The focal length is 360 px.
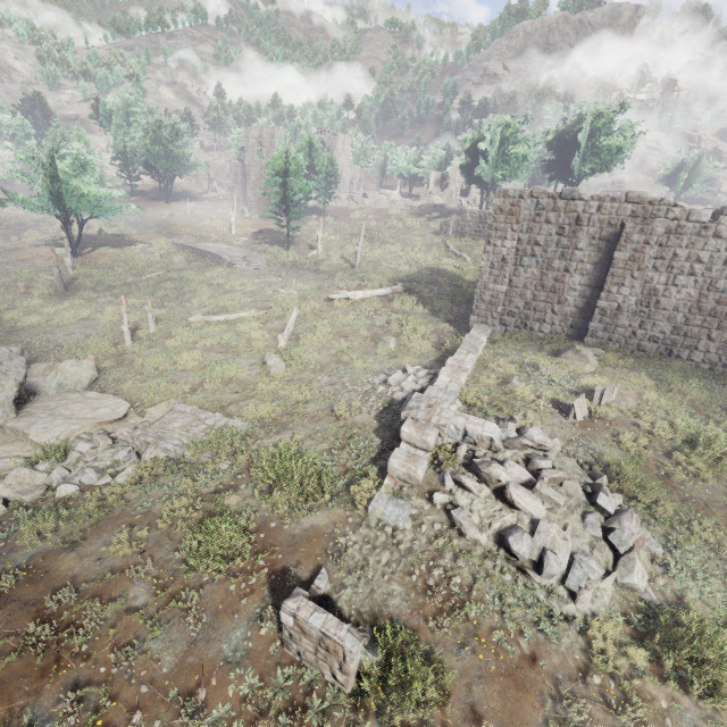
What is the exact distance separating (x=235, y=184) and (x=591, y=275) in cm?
5979

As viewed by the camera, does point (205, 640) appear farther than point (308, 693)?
Yes

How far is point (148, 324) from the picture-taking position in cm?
2025

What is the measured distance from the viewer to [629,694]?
5938mm

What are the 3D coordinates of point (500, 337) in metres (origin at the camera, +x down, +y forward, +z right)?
(-1.19, 16.97, 6.39)

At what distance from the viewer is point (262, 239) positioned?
4153 centimetres

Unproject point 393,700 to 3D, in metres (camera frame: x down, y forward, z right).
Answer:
(5.11, 5.52, 0.46)

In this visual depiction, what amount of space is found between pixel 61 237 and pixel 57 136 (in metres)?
39.5

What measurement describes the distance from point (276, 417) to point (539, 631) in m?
8.69

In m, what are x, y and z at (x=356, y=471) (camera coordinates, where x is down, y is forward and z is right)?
(2.78, 9.30, -0.19)

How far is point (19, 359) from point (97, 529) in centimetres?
1195

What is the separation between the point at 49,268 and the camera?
102 feet

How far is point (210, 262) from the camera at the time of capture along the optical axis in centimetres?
3425

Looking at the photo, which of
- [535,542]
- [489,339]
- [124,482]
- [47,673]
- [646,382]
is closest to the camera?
[47,673]

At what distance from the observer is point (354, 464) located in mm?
9734

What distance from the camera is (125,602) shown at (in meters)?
6.59

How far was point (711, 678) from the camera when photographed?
607 cm

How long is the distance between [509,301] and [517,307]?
17.8 inches

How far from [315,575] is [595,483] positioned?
6.91m

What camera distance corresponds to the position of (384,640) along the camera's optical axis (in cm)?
608

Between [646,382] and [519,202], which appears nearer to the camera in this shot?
[646,382]

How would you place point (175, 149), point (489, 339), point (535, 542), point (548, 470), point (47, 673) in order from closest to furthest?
point (47, 673) < point (535, 542) < point (548, 470) < point (489, 339) < point (175, 149)

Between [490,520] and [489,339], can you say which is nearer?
[490,520]
